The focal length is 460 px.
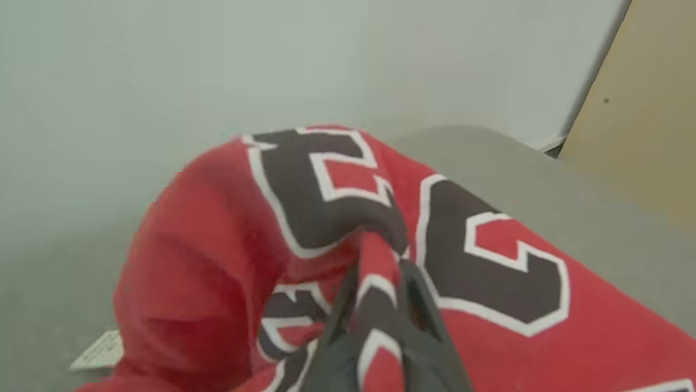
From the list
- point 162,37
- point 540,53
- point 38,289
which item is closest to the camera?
point 38,289

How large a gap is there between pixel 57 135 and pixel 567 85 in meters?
1.08

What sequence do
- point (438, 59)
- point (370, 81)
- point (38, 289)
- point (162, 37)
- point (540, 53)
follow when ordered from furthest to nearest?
point (540, 53), point (438, 59), point (370, 81), point (162, 37), point (38, 289)

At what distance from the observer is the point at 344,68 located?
1.974ft

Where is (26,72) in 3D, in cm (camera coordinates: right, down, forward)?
(-24.6, -9.4, 36.7)

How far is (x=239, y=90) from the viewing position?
1.670 ft

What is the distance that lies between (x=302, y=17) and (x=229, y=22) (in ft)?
0.30

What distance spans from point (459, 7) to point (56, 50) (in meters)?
0.54

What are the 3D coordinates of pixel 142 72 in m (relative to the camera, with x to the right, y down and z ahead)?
(-0.184, -0.109, 0.430)

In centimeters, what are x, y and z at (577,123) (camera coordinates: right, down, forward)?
(58.8, -18.6, 117.5)

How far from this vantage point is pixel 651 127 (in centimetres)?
105.4

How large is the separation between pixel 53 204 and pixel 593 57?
1.20 meters

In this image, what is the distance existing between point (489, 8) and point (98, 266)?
0.70 meters

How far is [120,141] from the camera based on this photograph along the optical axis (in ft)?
1.44

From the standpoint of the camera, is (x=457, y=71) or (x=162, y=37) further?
(x=457, y=71)

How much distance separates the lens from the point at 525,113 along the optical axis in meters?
1.02

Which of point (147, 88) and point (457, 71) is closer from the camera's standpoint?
point (147, 88)

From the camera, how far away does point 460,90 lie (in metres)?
0.81

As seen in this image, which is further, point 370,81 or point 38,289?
point 370,81

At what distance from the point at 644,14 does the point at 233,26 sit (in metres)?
0.97

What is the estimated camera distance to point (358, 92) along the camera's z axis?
641mm

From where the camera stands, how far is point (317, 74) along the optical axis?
577mm

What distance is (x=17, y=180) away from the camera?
389 mm
